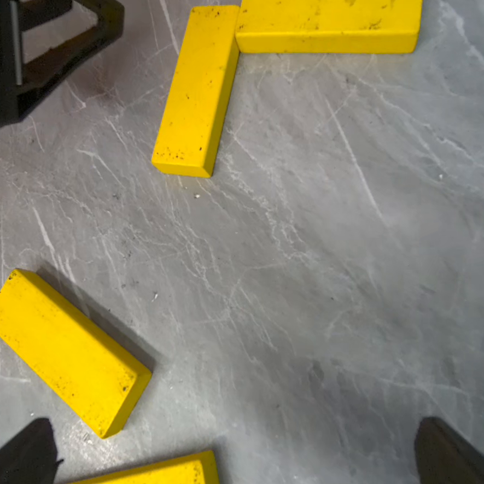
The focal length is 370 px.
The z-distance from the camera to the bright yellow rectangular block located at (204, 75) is 19.3 cm.
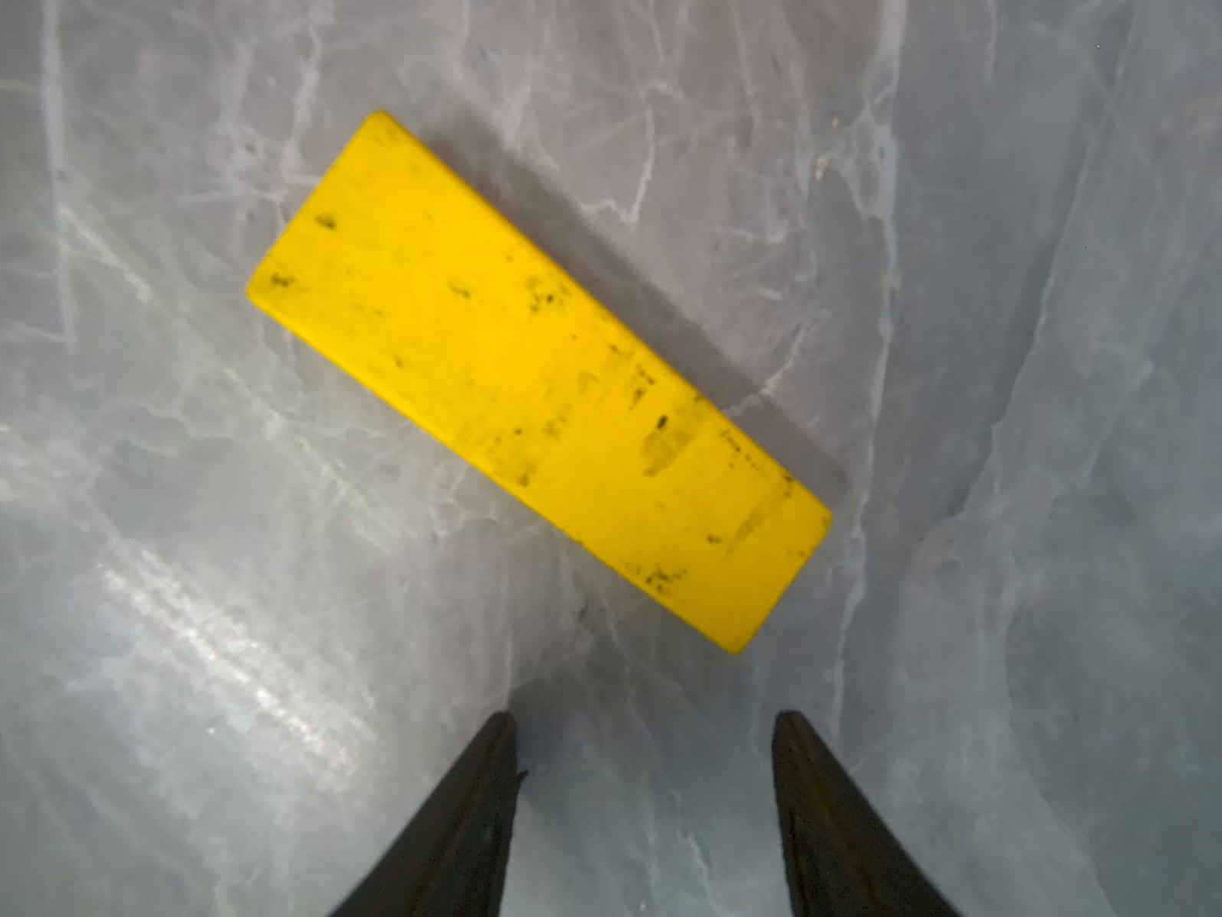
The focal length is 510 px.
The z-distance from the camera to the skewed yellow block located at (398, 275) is 7.0 cm.
